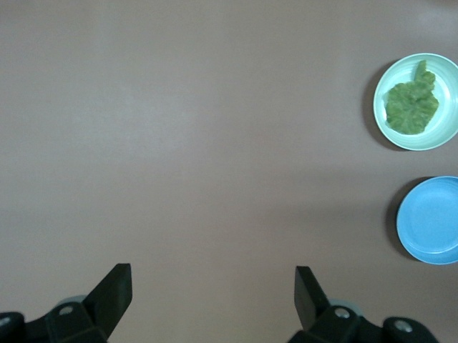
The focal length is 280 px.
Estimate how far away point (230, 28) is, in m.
0.583
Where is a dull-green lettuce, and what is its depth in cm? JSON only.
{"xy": [412, 105], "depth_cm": 58.3}
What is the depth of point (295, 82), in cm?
59.4
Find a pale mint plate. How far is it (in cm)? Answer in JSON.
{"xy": [441, 128], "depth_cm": 59.0}
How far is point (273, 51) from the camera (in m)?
0.588
